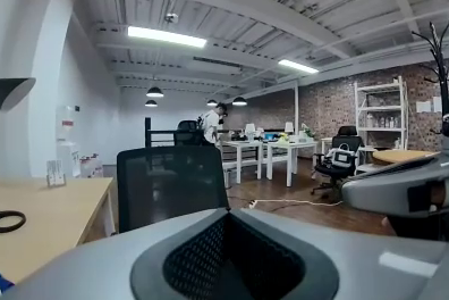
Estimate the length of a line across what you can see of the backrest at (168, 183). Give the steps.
True size ≈ 48.1 cm
Edges: (117, 192), (223, 175)
Apparent size = √((223 - 117)² + (192 - 175)²) = 107 px
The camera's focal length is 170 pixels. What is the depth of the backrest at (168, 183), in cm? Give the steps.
Distance from the camera = focal length · true size / apparent size = 170 · 48.1 / 107 = 76.4 cm
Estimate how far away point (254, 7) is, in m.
2.030
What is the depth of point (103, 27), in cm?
263.5
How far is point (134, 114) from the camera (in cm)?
483.2
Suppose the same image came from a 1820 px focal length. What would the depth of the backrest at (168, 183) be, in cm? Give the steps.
Distance from the camera = focal length · true size / apparent size = 1820 · 48.1 / 107 = 818.1 cm
